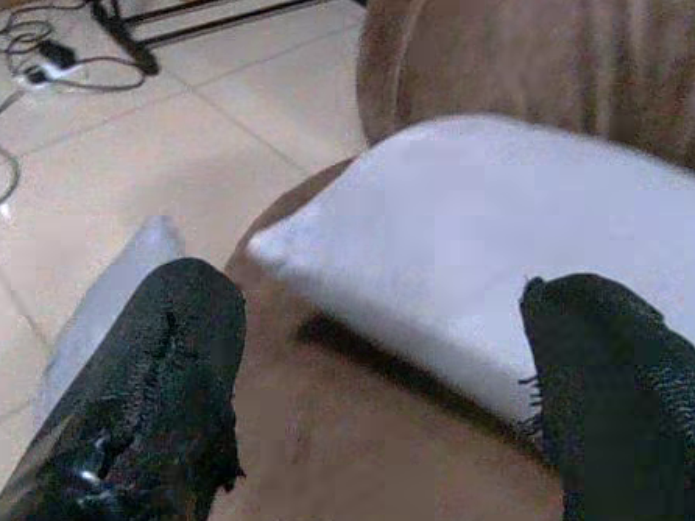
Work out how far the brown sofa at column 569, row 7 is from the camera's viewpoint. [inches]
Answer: 20.9 in
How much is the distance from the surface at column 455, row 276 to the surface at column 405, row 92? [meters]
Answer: 0.265 m
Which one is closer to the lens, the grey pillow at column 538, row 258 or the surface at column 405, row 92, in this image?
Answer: the grey pillow at column 538, row 258
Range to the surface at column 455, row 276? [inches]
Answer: 14.1 in
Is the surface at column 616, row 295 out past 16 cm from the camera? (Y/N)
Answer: N
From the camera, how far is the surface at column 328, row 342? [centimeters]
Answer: 46.8 cm
